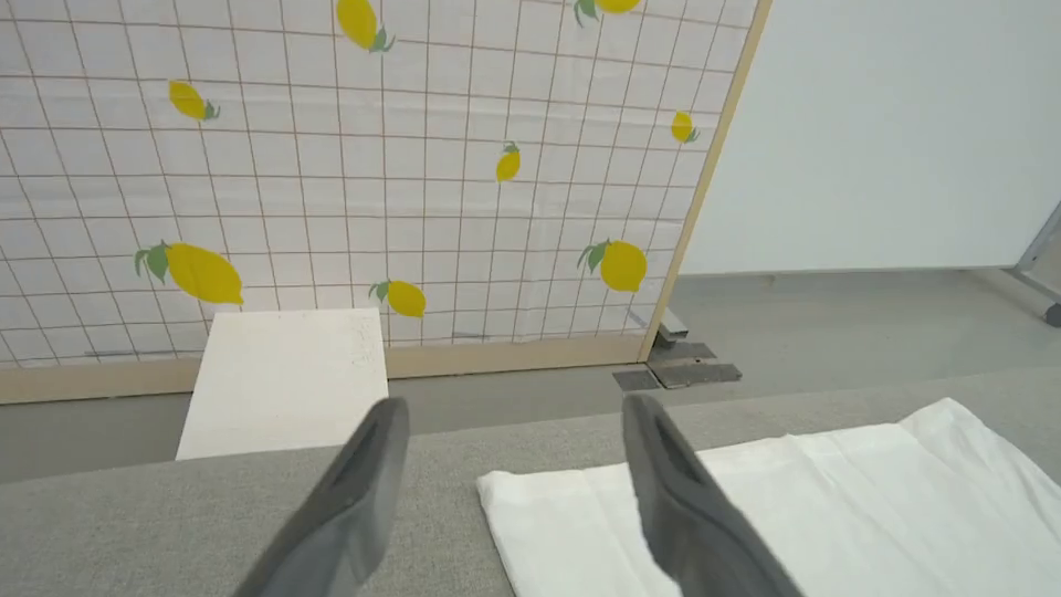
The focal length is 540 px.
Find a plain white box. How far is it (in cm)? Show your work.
Position in the image: (285, 379)
Edge pixels: (195, 386), (385, 369)
Span in pixels = √((385 - 195)² + (386 - 369)²) = 191 px
Real span ≈ 22.6 cm
Distance = focal length × real span / span in pixels = 540 × 22.6 / 191 = 63.9 cm
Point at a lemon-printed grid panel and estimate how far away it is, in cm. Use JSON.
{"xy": [119, 165], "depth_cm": 59.8}
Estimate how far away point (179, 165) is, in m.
0.614
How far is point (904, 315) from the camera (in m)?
1.235
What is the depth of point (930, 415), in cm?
36.8
